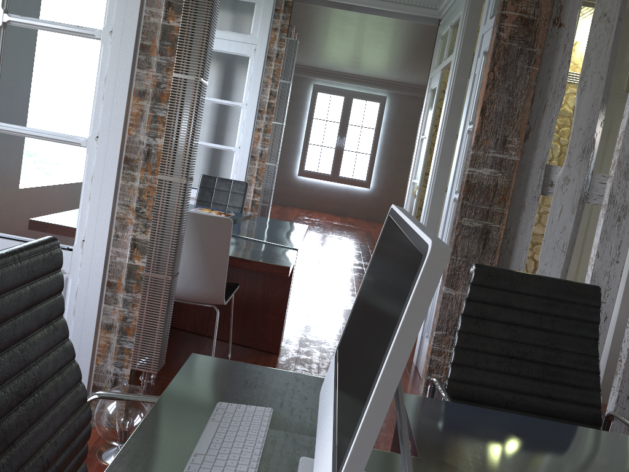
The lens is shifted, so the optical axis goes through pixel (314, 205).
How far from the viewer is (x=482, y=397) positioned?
1.69 m

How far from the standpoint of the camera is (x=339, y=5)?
568cm

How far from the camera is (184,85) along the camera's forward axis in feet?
7.03

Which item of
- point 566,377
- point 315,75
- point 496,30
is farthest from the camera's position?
point 315,75

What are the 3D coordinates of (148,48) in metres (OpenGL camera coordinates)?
(-0.65, 0.61, -2.12)

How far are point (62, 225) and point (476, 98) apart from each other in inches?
95.7

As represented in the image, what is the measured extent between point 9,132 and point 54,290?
4.51 feet

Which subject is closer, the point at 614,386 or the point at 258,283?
the point at 614,386

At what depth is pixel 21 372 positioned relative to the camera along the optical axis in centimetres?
100

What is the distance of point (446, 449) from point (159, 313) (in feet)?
4.58

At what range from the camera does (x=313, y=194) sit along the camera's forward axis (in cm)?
1187

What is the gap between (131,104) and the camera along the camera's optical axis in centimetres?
217

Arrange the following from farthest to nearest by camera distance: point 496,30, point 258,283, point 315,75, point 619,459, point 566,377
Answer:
point 315,75 → point 258,283 → point 496,30 → point 566,377 → point 619,459

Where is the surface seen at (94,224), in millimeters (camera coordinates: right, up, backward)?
(-892, -77, -2204)

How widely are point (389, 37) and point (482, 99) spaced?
5906mm

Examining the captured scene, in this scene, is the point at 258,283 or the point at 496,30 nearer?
the point at 496,30

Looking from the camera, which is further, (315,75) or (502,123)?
(315,75)

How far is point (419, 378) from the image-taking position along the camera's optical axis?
11.3 ft

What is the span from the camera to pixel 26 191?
7.32ft

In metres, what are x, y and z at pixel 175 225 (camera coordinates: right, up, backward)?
(-0.55, -0.08, -2.15)

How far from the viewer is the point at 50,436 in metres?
1.05

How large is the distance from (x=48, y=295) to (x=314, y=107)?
10737mm

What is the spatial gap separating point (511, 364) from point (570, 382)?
19 cm
